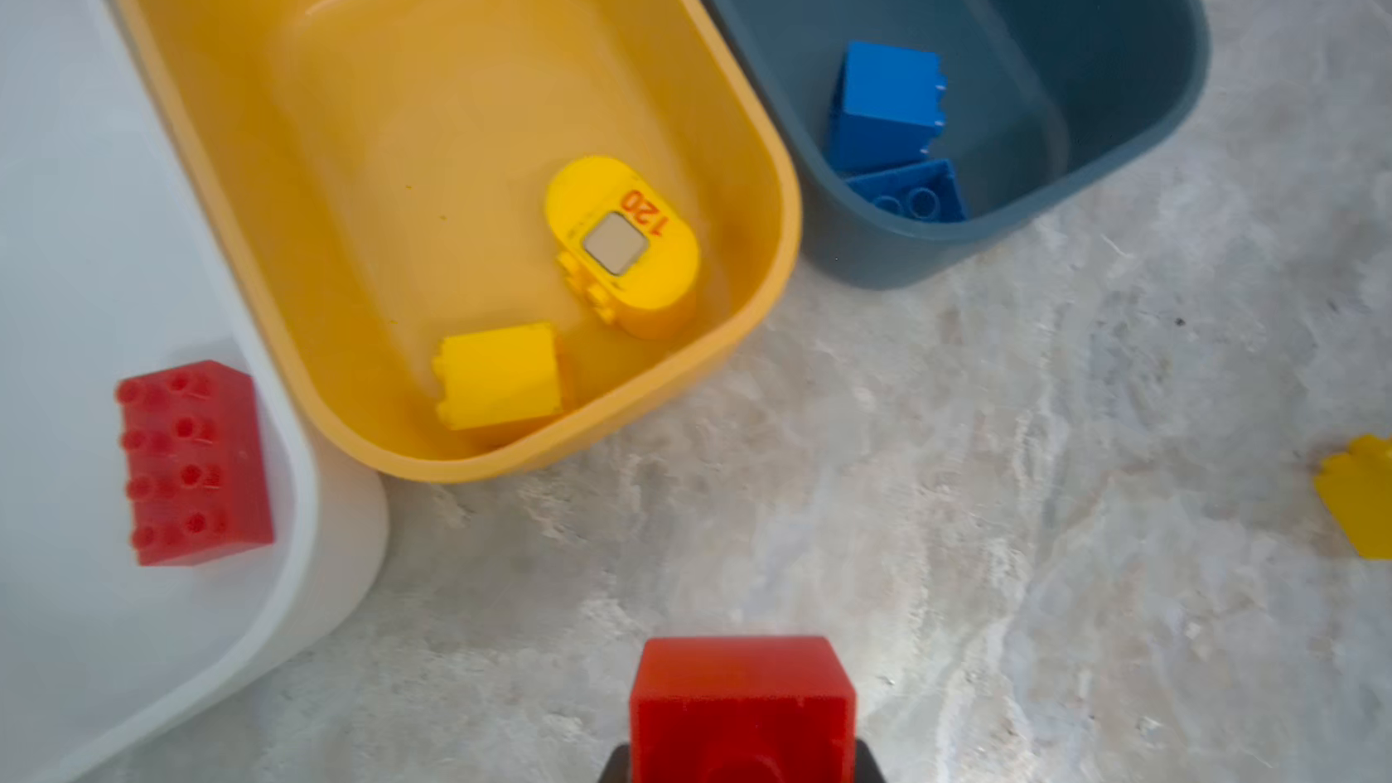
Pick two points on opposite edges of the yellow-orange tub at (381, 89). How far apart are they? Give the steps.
Real size ≈ 16.3 cm
Edges: (227, 250), (712, 24)
Apparent size = √((712 - 227)² + (250 - 24)²) = 535 px
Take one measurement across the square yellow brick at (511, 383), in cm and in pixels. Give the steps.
Real size ≈ 4.2 cm
Edges: (444, 395), (566, 375)
Apparent size = √((566 - 444)² + (395 - 375)²) = 124 px
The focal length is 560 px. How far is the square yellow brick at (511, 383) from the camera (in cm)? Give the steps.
Depth = focal length × real size / apparent size = 560 × 4.2 / 124 = 19.0 cm
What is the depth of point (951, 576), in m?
0.230
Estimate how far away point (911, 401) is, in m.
0.241
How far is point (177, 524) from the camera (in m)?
0.192
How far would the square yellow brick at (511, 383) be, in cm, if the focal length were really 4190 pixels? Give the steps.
Depth = focal length × real size / apparent size = 4190 × 4.2 / 124 = 141.9 cm
